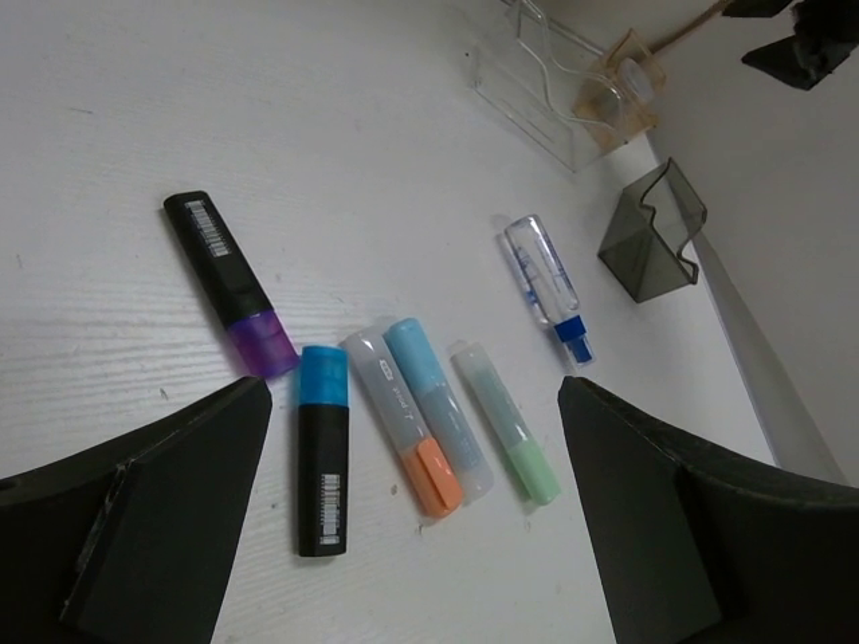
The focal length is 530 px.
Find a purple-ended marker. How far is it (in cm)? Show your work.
Location: (236, 295)
Edge pixels: (181, 193), (279, 375)
Apparent size = √((279 - 181)² + (375 - 193)²) = 207 px
Real size ≈ 10.5 cm
Depth = focal length · real size / apparent size = 530 · 10.5 / 207 = 26.9 cm
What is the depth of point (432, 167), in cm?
41.8
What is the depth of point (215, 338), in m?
0.262
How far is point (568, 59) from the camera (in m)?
0.676
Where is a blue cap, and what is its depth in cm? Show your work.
Location: (324, 362)
Edge pixels: (323, 346), (323, 404)
Apparent size = 404 - 346 = 58 px
Real size ≈ 3.1 cm
Depth = focal length · real size / apparent size = 530 · 3.1 / 58 = 28.3 cm
